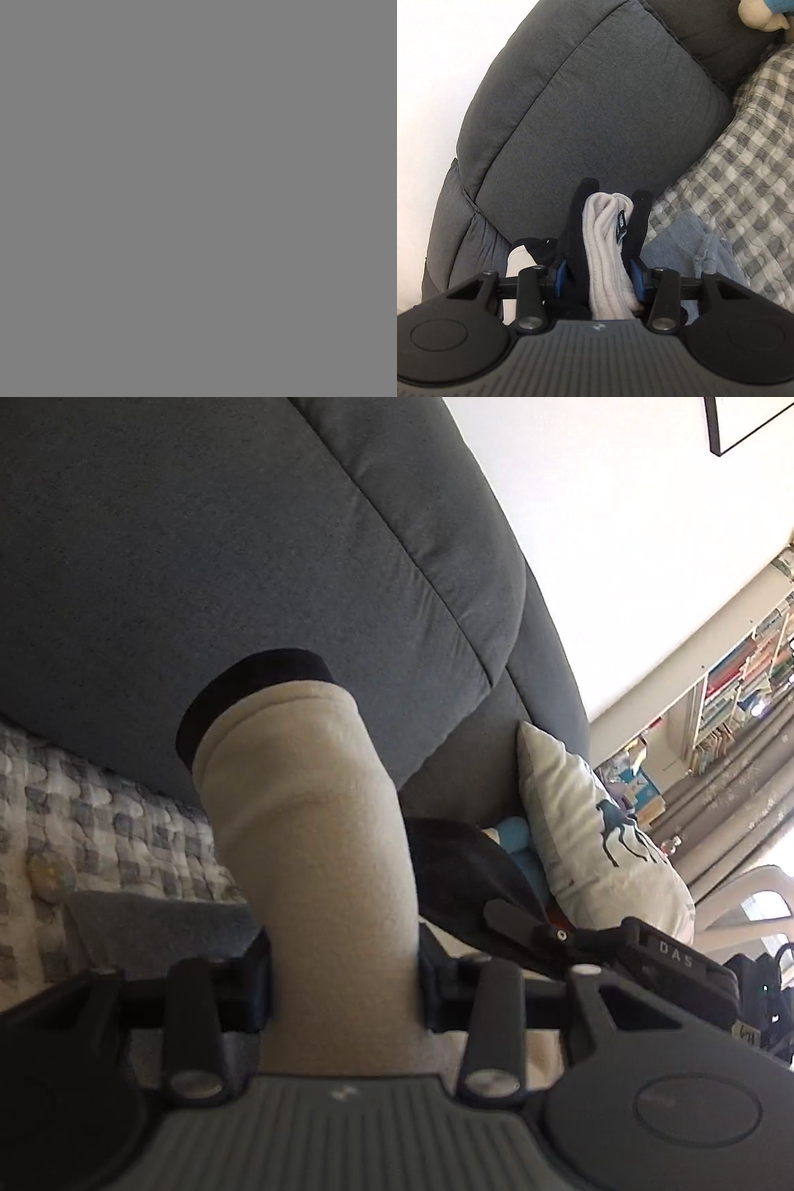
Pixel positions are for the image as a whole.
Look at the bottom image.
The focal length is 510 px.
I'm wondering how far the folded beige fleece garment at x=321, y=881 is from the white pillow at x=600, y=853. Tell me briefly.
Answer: It's about 23 inches.
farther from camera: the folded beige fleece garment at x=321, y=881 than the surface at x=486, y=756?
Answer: No
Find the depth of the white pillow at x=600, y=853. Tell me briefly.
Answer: Somewhere near 25 inches.
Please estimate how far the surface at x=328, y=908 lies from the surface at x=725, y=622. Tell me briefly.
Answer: Estimated: 68 inches.
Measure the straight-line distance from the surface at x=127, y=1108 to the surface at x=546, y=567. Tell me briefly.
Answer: 37 inches
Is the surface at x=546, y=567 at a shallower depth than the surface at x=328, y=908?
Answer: No
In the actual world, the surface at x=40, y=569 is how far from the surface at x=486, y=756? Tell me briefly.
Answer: About 22 inches.
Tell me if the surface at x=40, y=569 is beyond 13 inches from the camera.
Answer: No
